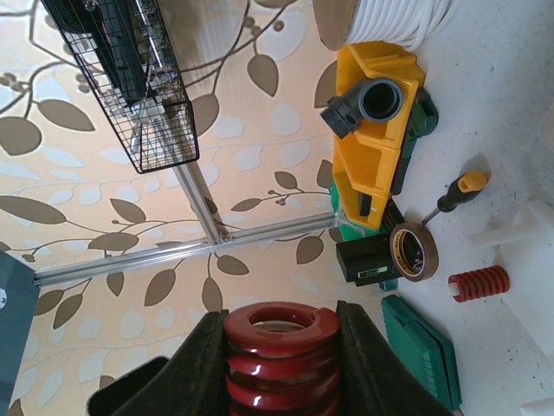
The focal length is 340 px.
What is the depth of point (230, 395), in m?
0.081
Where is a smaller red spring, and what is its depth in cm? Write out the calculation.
Position in the image: (486, 282)
Endpoints: (458, 288), (508, 277)
Apparent size = sqrt((508 - 458)^2 + (288 - 277)^2) = 51 px
Actual size: about 5.4 cm
Depth = focal length * actual size / apparent size = 340 * 5.4 / 51 = 36.0 cm
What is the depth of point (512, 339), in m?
0.382
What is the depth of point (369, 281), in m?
0.677
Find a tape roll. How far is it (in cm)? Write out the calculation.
Position in the image: (414, 251)
Endpoints: (404, 222), (423, 279)
Apparent size = sqrt((423 - 404)^2 + (279 - 222)^2) = 60 px
Actual size: about 9.6 cm
Depth = focal length * actual size / apparent size = 340 * 9.6 / 60 = 54.4 cm
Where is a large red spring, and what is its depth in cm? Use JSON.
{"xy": [283, 360], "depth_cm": 7.6}
